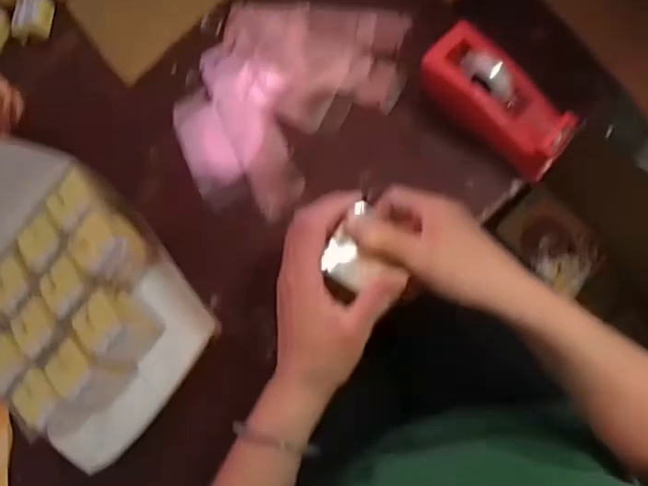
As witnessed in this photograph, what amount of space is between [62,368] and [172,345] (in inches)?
4.31

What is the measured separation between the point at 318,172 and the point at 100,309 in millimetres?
241

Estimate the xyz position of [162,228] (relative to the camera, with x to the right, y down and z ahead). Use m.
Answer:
(-0.161, -0.013, 0.541)

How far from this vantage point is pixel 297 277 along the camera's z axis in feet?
1.282

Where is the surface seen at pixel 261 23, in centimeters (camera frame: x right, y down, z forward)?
(-7.8, -22.9, 57.3)

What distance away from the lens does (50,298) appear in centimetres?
46.2

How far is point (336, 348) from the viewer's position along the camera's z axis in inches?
14.72

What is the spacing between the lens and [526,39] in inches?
21.57

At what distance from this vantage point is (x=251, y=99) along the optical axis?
1.825 feet

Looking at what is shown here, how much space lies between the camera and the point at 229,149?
1.811 ft

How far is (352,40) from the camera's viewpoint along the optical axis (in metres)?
0.553

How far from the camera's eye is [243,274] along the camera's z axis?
535 mm

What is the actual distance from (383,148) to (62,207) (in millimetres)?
312

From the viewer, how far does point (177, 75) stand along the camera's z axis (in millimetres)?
577

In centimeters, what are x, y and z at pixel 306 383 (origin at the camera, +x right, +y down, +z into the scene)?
(-1.5, 9.6, 38.5)
